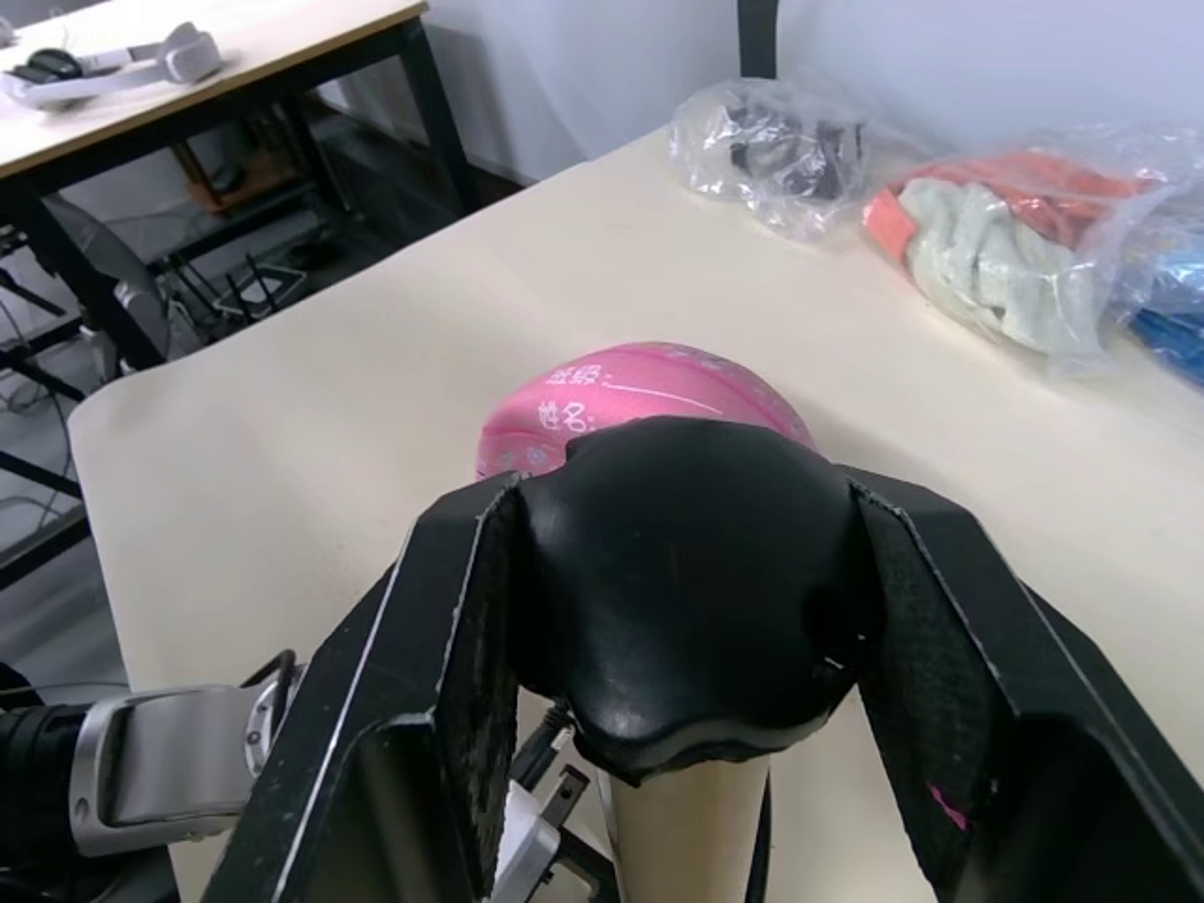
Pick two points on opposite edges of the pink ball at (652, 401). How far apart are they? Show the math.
Real span ~ 14.2 cm
Endpoints: (490, 418), (774, 390)
Span in pixels = sqrt((774 - 490)**2 + (418 - 390)**2) = 285 px
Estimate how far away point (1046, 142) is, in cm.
62.1
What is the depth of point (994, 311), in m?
0.49
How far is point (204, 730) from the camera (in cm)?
28.8
